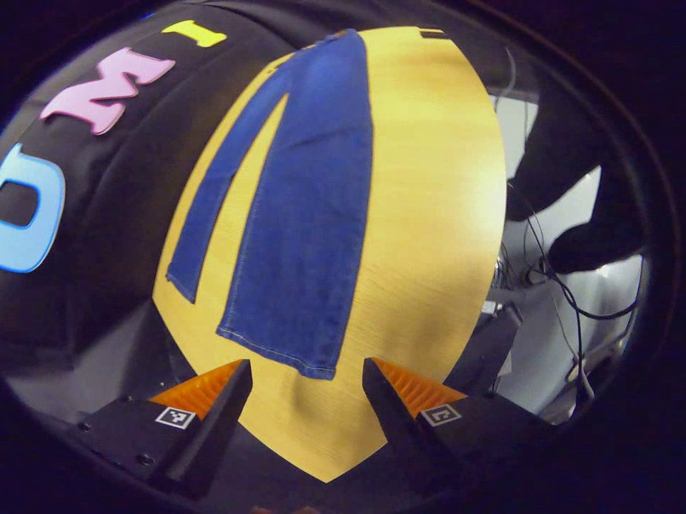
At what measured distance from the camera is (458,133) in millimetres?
178

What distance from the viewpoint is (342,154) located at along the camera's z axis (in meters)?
0.24

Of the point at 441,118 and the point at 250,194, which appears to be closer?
the point at 441,118

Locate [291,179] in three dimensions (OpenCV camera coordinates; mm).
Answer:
(-63, -112, 269)

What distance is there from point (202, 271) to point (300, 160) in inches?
10.54

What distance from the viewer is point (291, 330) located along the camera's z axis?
0.23 metres

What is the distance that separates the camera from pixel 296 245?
245mm

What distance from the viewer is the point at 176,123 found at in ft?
1.22

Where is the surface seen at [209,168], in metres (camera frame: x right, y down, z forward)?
(-0.289, -0.230, 0.411)

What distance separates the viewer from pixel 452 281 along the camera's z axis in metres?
0.17

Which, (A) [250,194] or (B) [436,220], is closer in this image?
(B) [436,220]

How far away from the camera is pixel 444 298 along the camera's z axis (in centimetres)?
16.6

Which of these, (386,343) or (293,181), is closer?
(386,343)

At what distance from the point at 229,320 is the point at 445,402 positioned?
29.4 cm

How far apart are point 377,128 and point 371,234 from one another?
147 mm

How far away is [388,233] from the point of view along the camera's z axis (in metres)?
0.20

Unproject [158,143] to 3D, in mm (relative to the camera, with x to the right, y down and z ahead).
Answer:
(-432, -329, 357)

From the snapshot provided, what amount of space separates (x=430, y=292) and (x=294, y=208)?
181mm

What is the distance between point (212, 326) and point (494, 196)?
0.41 metres

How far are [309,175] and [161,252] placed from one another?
0.50 meters

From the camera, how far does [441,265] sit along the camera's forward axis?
17.2cm
